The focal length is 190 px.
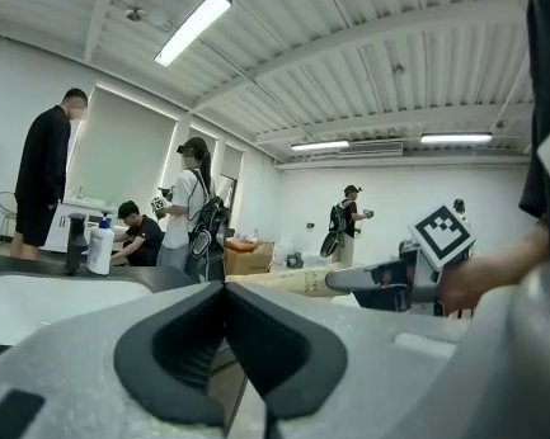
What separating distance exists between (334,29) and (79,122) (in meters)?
3.481

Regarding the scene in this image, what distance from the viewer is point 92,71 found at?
4.782 feet

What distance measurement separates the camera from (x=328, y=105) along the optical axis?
9.189 feet

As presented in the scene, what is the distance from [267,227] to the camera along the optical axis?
5310 mm

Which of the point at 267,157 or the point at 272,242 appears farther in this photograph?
the point at 267,157

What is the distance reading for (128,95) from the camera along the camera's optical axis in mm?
2073

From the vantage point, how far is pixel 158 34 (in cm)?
131.1

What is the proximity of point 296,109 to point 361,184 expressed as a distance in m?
2.458

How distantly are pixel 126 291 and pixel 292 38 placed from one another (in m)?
2.500

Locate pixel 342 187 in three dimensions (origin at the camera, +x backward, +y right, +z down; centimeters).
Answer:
(-474.3, 166.6, -75.9)

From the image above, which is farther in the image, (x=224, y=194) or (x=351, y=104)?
(x=224, y=194)

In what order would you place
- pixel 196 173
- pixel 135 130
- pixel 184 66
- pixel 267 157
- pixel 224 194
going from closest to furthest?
pixel 196 173 < pixel 184 66 < pixel 135 130 < pixel 224 194 < pixel 267 157

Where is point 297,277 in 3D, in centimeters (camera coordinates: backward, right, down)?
(-31.0, 3.7, 9.1)

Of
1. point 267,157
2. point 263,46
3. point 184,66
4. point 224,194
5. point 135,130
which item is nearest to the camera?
point 263,46

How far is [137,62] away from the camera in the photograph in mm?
1691

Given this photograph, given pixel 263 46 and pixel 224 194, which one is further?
pixel 224 194

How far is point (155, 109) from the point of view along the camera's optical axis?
252.4cm

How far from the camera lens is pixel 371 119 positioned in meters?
2.906

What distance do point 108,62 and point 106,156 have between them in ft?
4.766

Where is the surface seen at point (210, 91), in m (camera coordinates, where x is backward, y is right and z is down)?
(-2.562, -0.970, -2.078)

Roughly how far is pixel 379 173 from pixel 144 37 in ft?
16.600

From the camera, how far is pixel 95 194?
203.3 centimetres

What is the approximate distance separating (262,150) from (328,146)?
165.4 centimetres
